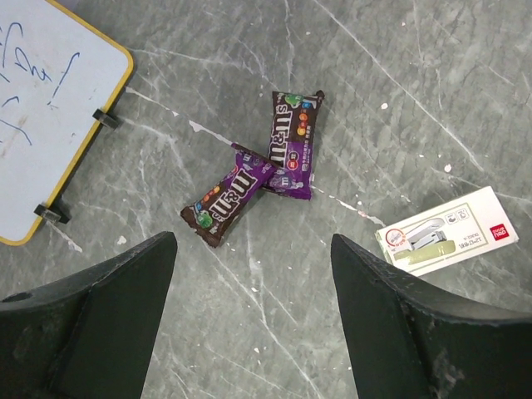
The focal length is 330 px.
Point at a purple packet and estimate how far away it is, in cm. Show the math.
Position in the image: (296, 111)
Endpoints: (288, 196), (298, 94)
Size in the image = √((298 - 288)² + (196 - 94)²) = 102 px
Real size ≈ 11.4 cm
Distance = focal length · real size / size in the image = 330 · 11.4 / 102 = 36.9 cm
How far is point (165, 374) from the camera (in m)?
0.391
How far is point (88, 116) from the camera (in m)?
0.424
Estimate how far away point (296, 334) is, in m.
0.358
